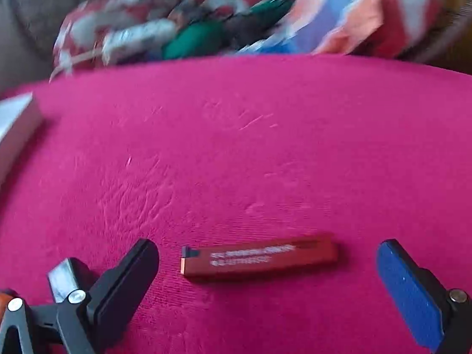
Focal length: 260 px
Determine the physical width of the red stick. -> 1.6 centimeters.
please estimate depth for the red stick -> 12.3 centimeters.
